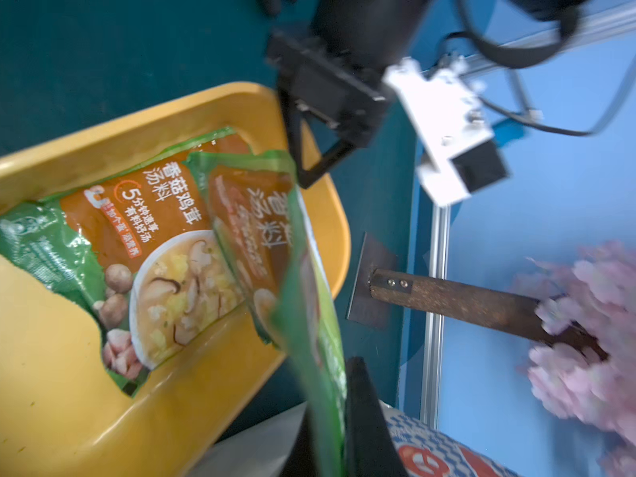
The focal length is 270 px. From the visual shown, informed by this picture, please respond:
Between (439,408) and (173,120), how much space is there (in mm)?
664

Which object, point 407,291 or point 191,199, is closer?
point 191,199

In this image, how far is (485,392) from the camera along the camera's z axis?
1.694 ft

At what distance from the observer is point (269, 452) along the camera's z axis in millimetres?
263

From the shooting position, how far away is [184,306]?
0.208 metres

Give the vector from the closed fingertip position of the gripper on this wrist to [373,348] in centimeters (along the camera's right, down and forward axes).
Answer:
(10.2, 14.9, 41.7)

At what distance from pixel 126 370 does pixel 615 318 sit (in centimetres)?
42.3

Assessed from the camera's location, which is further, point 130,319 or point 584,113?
point 584,113

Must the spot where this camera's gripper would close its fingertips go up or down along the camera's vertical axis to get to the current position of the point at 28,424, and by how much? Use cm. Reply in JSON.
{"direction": "down", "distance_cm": 5.1}

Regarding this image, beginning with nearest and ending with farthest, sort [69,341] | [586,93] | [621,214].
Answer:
[69,341]
[621,214]
[586,93]

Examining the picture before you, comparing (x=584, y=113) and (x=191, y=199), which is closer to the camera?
(x=191, y=199)

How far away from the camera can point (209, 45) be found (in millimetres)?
255

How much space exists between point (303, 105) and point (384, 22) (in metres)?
0.060

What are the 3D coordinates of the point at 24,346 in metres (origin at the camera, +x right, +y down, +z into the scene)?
(-0.166, 0.057, 0.164)

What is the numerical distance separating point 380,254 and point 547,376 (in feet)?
0.967

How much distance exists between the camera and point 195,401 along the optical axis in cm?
19.4

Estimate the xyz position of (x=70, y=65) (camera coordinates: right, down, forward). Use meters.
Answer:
(-0.166, -0.108, 0.184)

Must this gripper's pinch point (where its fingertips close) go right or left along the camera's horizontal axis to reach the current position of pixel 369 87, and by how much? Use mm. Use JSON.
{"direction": "right", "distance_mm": 22}

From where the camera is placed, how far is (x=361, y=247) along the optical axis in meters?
0.474

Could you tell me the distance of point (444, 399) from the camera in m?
0.562

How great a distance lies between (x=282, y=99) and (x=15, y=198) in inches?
5.75

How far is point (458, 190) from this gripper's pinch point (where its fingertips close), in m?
0.139

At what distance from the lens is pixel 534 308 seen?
32.9 centimetres

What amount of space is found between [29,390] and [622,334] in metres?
0.460

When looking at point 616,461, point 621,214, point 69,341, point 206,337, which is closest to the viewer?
point 69,341

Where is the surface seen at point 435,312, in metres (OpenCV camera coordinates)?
(0.188, 0.109, 0.423)

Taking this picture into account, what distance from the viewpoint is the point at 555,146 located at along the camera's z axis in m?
0.510
